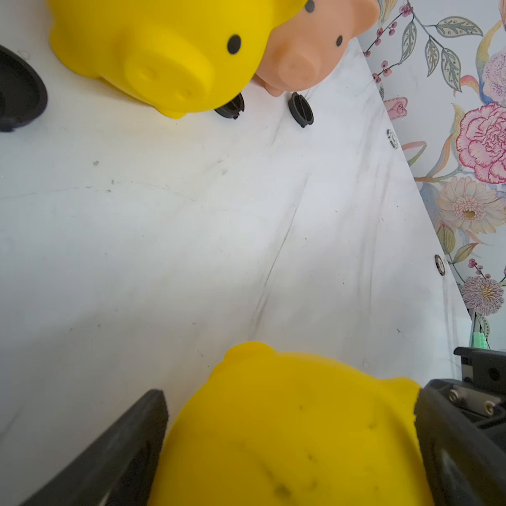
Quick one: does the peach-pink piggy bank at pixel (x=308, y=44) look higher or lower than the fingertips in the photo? higher
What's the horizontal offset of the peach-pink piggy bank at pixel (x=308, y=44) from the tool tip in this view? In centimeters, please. right: 1.2
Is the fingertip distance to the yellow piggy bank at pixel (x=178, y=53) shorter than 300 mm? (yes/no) yes
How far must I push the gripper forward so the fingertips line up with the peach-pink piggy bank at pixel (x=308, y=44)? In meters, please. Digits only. 0.186
